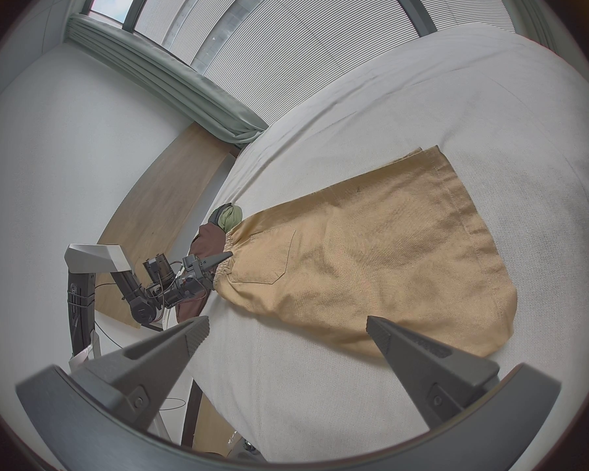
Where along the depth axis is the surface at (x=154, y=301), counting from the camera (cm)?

30.1

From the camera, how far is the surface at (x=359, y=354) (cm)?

15.6

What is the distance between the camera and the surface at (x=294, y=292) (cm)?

22.4

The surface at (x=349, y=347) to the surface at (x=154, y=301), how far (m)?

0.406

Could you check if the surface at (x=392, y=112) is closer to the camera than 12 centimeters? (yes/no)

no

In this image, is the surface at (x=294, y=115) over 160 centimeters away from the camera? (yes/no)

no

